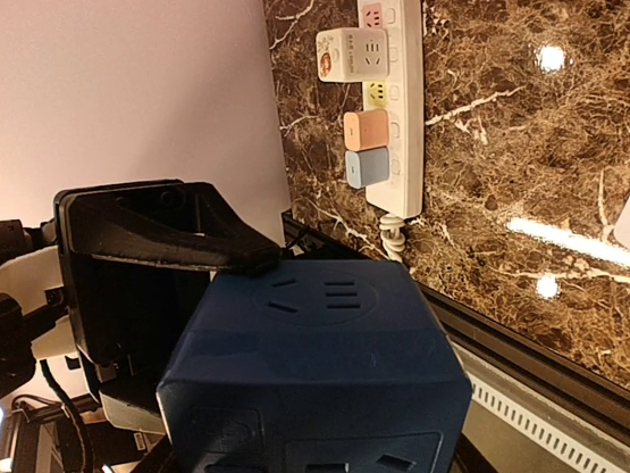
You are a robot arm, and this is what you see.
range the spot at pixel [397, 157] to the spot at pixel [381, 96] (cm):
7.2
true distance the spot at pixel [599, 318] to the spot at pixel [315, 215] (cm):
52.8
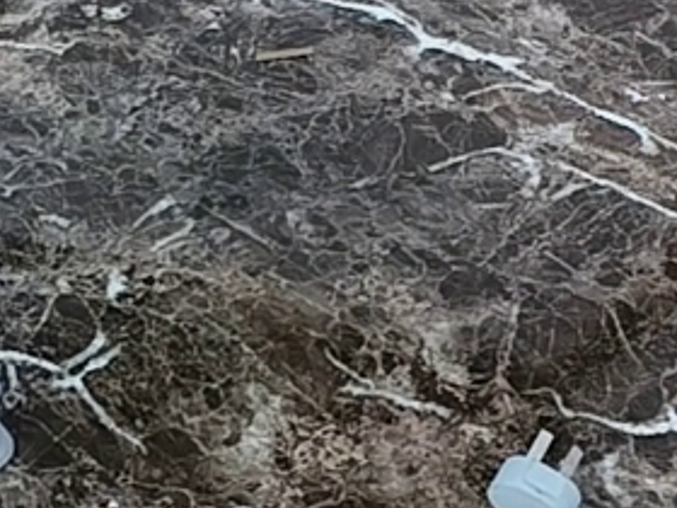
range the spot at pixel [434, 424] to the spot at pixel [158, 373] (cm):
12.2
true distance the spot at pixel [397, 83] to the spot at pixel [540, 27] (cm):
9.5
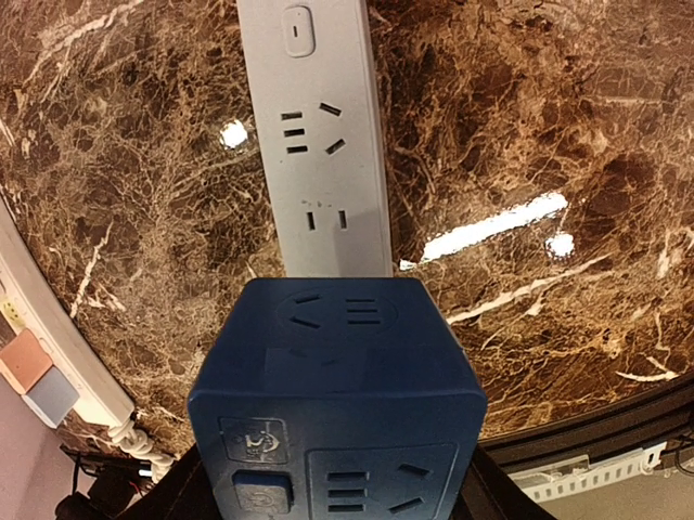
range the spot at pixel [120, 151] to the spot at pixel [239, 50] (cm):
9.1
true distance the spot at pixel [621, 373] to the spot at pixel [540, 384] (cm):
5.7
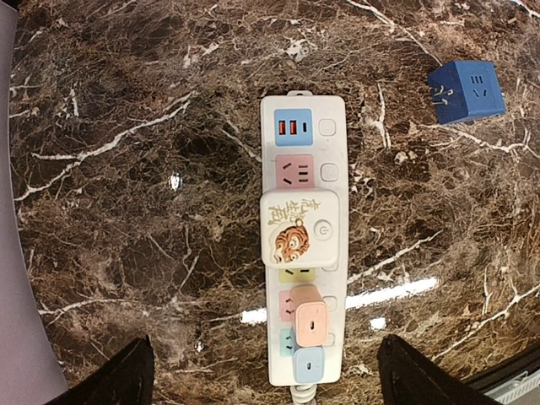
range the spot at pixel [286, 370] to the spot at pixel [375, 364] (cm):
12.0
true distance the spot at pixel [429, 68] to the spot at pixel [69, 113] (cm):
43.0
